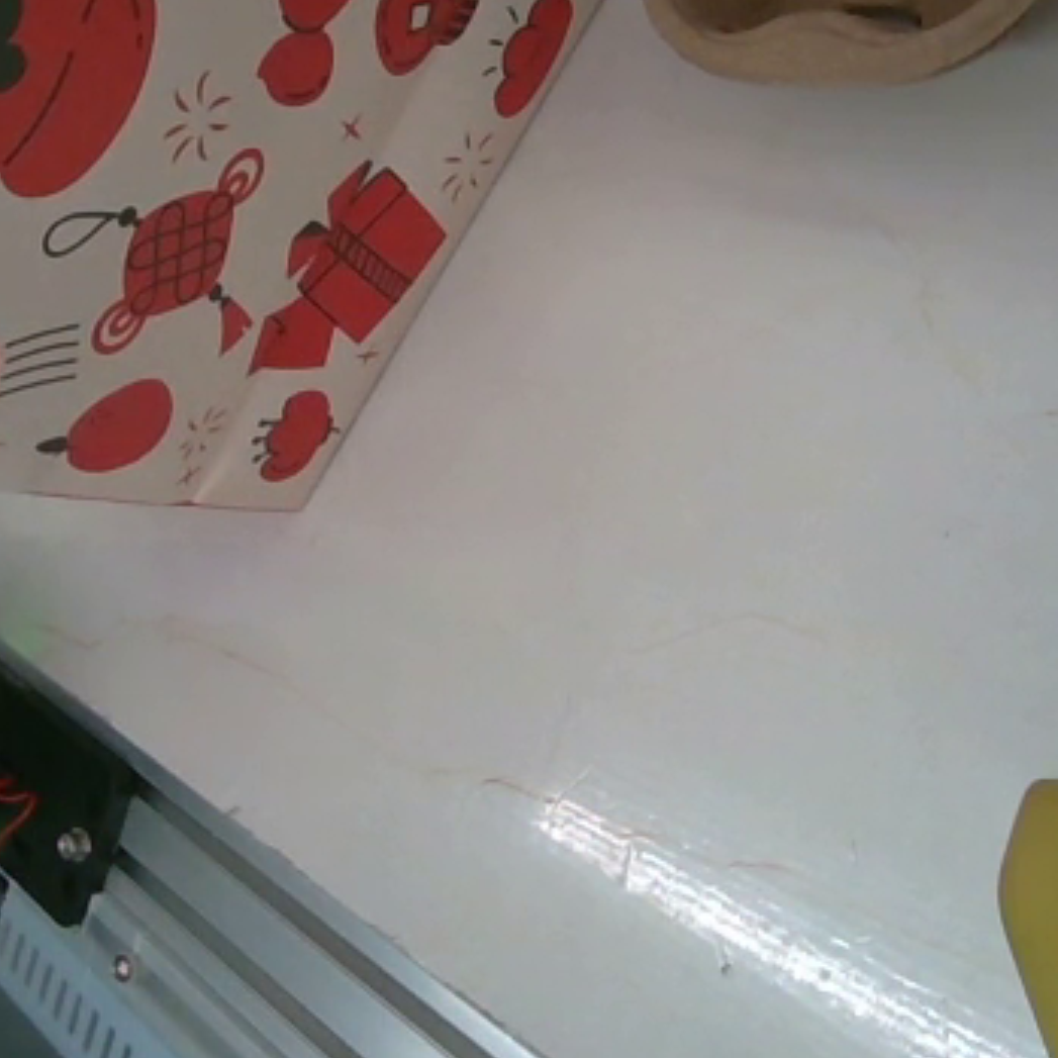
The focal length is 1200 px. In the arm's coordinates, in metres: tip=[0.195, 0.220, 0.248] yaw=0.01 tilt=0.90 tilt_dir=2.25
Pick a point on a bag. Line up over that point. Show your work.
Bag: pixel (65, 83)
Spot straight below the gripper: (1036, 719)
Gap right in the image ~ -0.157 m
Gap up in the image ~ 0.143 m
Image right, in the arm's axes = (cos(yaw), sin(yaw)) = (cos(0.01), sin(0.01)) = (1.000, 0.010)
Image up, in the arm's axes = (-sin(yaw), cos(yaw)) = (-0.010, 1.000)
Move = gap right * image right + gap up * image up = -0.157 * (1.000, 0.010) + 0.143 * (-0.010, 1.000) = (-0.158, 0.141) m
New position = tip + move = (0.195, 0.220) + (-0.158, 0.141) = (0.037, 0.361) m
Distance to move = sqrt((-0.158)**2 + 0.141**2) = 0.212 m
Lined up before the move (within 0.02 m)? 0.212 >= 0.02, so no
